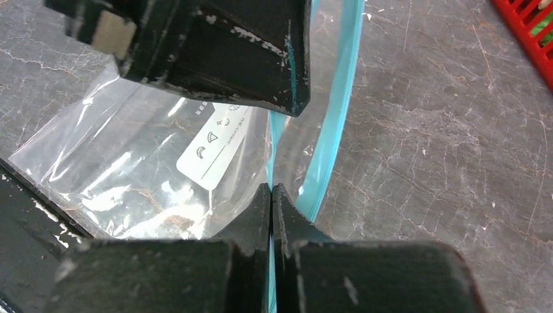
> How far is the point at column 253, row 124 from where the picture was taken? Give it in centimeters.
25.6 centimeters
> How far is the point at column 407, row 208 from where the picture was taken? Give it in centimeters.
23.9 centimeters
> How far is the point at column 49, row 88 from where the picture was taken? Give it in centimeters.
25.6 centimeters
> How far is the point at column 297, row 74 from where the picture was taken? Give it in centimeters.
12.0 centimeters
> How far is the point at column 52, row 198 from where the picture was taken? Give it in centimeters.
22.5 centimeters
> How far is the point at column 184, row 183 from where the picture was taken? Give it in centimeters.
23.5 centimeters
